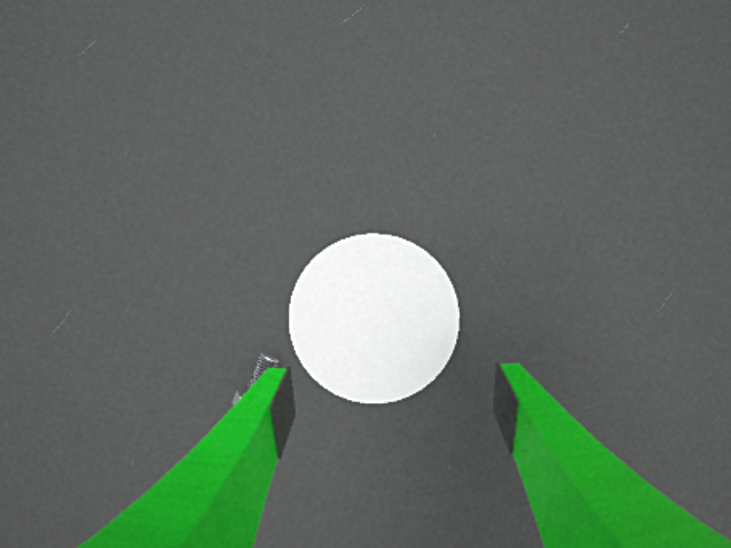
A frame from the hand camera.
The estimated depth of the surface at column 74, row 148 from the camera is 11.4 inches.
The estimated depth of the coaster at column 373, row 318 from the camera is 10.9 inches.
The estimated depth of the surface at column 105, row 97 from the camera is 11.5 inches.
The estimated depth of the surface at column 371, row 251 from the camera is 11.0 inches.
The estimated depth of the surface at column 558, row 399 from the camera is 10.9 inches.
